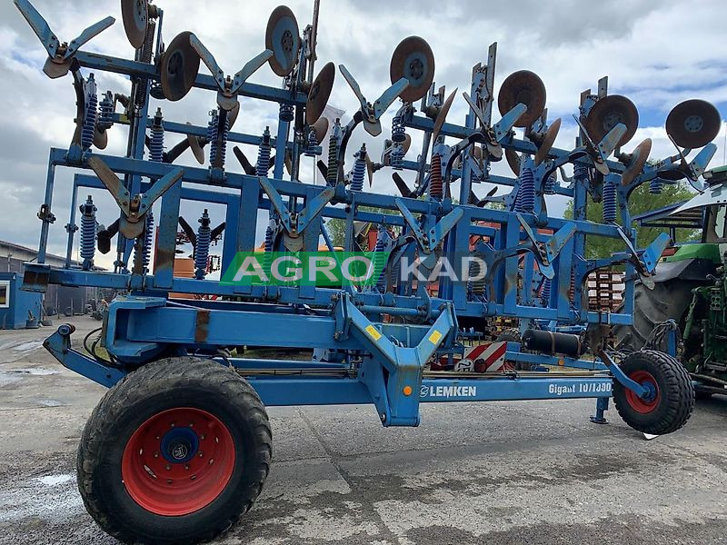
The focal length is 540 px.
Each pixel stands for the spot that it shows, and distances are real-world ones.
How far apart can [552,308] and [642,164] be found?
5.59 feet

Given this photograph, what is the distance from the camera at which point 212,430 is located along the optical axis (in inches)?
118

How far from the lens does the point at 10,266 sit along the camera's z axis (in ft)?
80.7

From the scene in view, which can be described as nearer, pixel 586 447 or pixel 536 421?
pixel 586 447

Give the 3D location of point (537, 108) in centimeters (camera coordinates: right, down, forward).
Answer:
(160, -150, 493)

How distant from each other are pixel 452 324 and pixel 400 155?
2933 mm

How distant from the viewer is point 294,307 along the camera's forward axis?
15.1 ft

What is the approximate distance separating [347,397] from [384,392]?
34 cm

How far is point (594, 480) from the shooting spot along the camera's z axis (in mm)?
3986

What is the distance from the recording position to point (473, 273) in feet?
15.8

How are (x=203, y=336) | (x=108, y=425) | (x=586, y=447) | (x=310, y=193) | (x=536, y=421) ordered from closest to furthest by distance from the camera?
(x=108, y=425) < (x=203, y=336) < (x=310, y=193) < (x=586, y=447) < (x=536, y=421)

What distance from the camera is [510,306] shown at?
15.1 feet

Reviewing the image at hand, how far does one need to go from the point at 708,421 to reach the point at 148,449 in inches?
242

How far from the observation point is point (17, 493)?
341 centimetres

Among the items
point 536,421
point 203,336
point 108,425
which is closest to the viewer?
point 108,425

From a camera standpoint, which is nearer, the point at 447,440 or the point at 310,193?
the point at 310,193

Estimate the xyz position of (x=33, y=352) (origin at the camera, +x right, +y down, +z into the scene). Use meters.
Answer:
(-6.63, 1.62, 10.78)

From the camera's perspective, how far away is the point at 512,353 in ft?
17.4

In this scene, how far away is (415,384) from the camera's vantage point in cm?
355

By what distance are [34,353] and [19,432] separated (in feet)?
22.3

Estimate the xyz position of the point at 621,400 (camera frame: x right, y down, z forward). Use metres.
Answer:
(2.60, 1.29, 5.41)

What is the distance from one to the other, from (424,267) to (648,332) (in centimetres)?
399

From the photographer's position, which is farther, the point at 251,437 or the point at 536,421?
the point at 536,421
